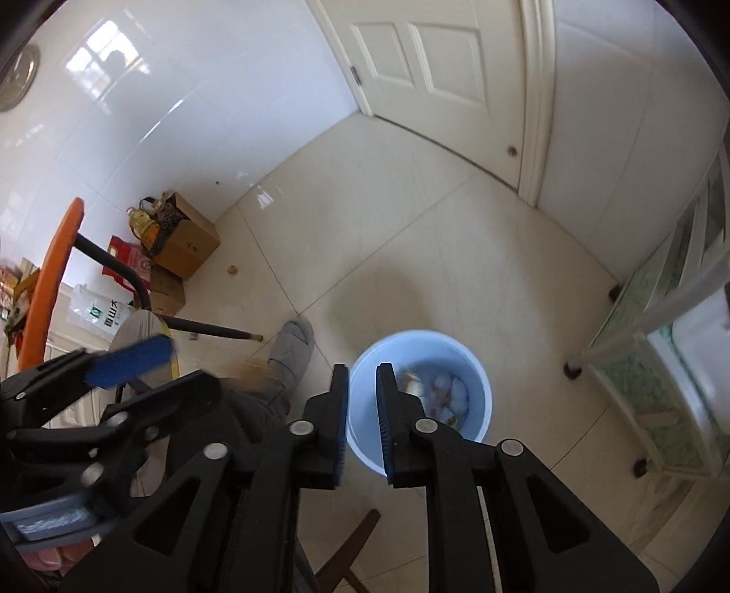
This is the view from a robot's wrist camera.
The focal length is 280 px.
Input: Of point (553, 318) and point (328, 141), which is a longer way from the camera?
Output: Point (328, 141)
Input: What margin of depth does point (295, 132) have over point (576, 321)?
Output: 57.7 centimeters
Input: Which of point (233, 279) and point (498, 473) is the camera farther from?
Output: Point (233, 279)
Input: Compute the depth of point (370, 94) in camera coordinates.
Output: 105.0 centimeters
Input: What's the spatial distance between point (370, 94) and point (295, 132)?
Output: 40.5 centimeters
